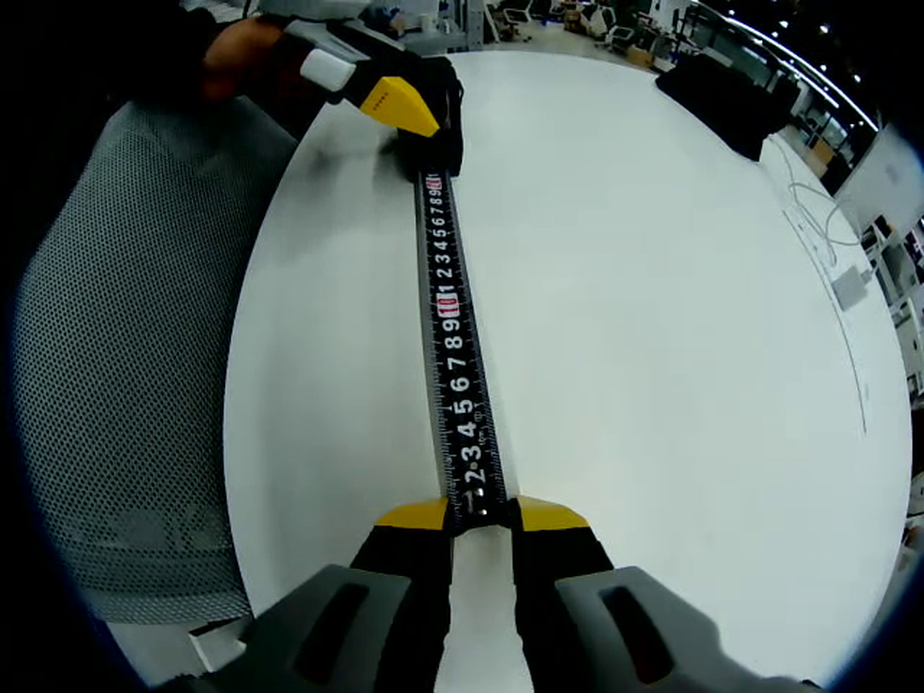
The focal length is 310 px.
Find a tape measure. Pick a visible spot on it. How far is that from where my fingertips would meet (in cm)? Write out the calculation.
Where the fingertips would meet: at (482, 495), depth: about 12.5 cm
Tape measure: at (459, 404), depth: about 12.8 cm
Forward = object depth - fingertip depth = 12.8 - 12.5 = 0.3 cm
Right of the fingertips: about -1.0 cm
Down from the fingertips: about -4.1 cm
Distance = sqrt(forward^2 + right^2 + down^2) = sqrt(0.3^2 + (-1.0)^2 + (-4.1)^2) = 4.2 cm
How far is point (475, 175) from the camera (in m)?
0.199
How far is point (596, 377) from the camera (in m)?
0.147
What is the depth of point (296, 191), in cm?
20.6
